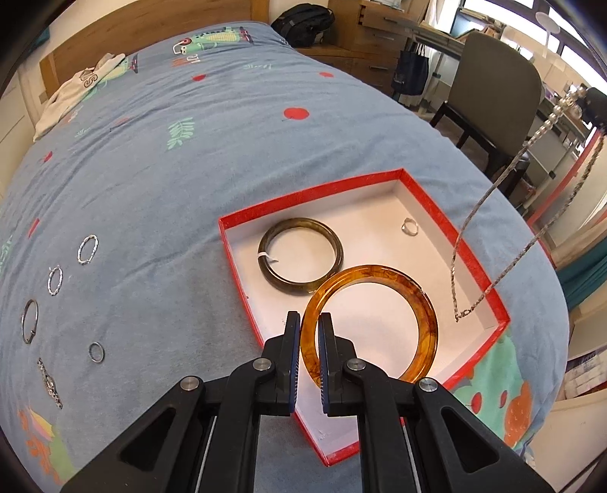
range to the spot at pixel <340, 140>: 31.0 centimetres
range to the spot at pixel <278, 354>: 8.9 centimetres
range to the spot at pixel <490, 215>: 26.8 centimetres
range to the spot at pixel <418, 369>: 10.4 centimetres
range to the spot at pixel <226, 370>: 15.7 centimetres
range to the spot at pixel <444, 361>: 17.3 centimetres
